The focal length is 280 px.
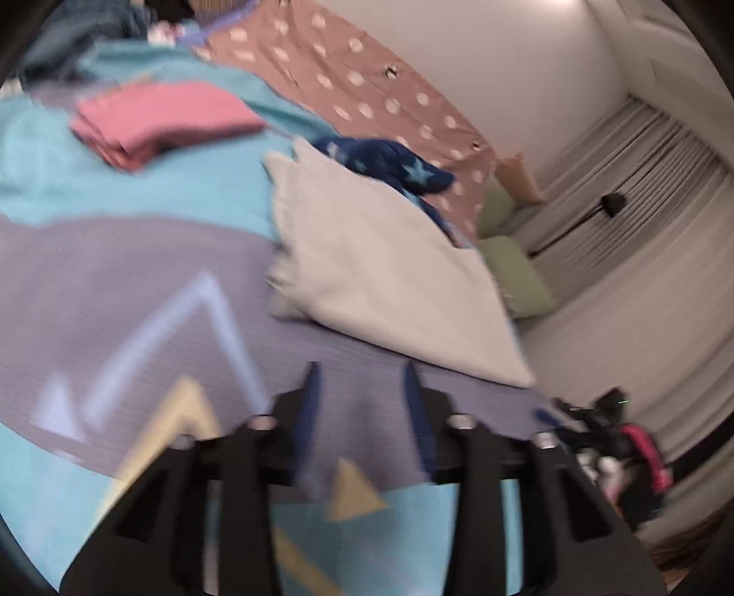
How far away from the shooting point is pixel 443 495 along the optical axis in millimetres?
150

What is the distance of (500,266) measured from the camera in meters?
1.358

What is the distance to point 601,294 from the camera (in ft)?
3.601

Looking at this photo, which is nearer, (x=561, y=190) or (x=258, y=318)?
(x=258, y=318)

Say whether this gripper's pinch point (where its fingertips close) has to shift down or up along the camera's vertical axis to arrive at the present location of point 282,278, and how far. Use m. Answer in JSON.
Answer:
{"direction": "up", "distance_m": 0.046}

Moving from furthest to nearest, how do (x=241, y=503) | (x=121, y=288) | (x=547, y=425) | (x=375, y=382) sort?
(x=547, y=425) → (x=375, y=382) → (x=121, y=288) → (x=241, y=503)

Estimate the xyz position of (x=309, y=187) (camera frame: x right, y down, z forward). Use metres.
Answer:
(-0.055, -0.110, 0.265)

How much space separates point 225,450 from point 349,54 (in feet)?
4.226

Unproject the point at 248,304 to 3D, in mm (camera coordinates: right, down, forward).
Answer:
(-66, 4, 151)

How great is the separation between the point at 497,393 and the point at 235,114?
19.00 inches

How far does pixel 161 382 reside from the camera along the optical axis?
98 millimetres

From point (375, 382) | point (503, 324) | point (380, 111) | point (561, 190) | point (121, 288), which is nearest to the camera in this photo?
point (121, 288)

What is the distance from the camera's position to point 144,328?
0.108 m

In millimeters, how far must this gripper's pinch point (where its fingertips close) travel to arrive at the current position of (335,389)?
31

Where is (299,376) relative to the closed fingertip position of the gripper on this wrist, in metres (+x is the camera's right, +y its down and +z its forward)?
(-0.034, 0.007, 0.012)

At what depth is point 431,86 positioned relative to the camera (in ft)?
3.464

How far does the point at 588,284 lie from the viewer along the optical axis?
116.6 cm

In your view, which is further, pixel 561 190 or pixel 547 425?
pixel 561 190

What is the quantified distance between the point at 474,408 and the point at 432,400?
0.626 ft

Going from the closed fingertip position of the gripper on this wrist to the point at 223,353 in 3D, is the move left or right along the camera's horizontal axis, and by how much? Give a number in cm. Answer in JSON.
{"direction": "left", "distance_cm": 6.9}

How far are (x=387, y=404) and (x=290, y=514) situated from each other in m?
0.095

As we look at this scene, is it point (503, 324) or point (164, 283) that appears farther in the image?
point (503, 324)

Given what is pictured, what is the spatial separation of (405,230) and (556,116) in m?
1.818

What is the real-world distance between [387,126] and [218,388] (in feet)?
3.748

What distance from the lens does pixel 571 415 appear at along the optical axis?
0.311 meters

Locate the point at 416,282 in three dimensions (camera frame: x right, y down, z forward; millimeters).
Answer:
(57, -17, 306)

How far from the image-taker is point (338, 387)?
0.504ft
